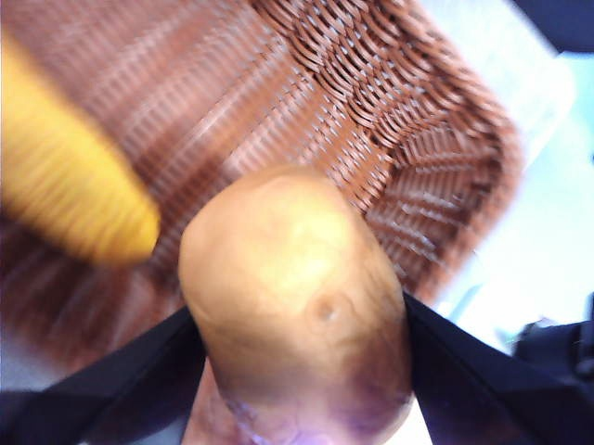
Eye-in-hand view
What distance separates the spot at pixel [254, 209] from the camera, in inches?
4 inches.
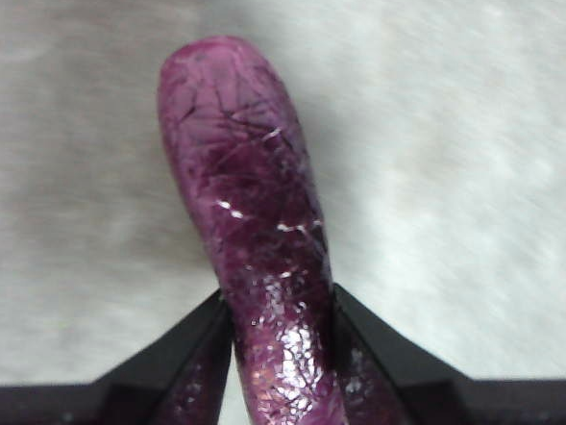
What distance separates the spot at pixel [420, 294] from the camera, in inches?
7 inches.
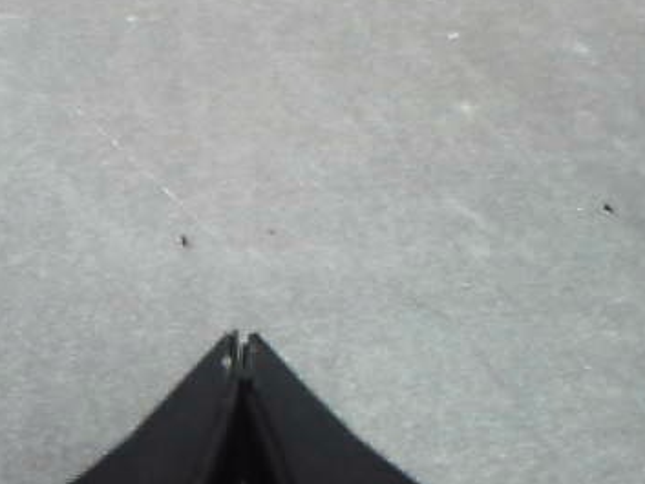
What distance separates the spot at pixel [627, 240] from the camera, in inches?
11 inches.
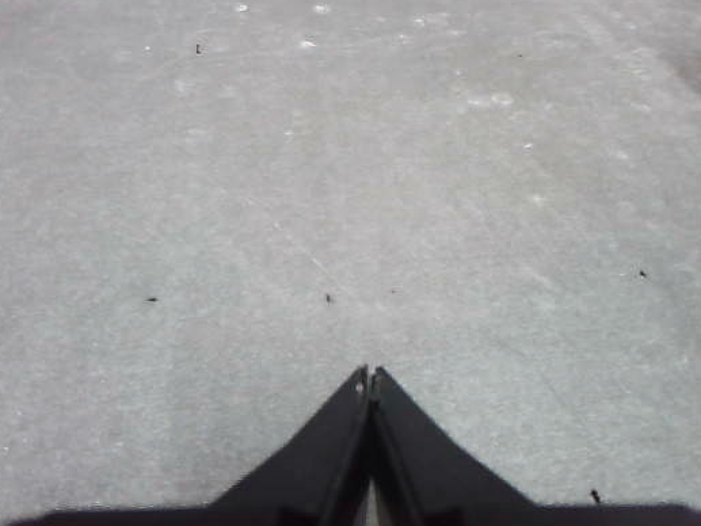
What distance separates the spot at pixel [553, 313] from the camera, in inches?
10 inches.
